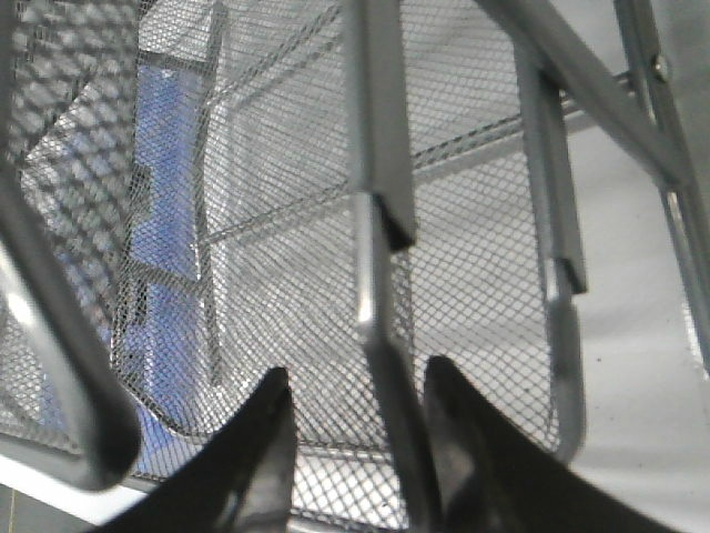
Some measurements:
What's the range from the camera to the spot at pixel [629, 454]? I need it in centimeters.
17.5 centimeters
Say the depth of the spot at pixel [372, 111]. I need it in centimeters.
8.5 centimeters
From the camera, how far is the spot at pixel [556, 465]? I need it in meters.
0.074 meters
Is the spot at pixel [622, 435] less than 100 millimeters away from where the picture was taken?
no
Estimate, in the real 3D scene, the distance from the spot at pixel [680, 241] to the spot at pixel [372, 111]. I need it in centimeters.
12.3 centimeters
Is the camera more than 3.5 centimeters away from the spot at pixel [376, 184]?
yes
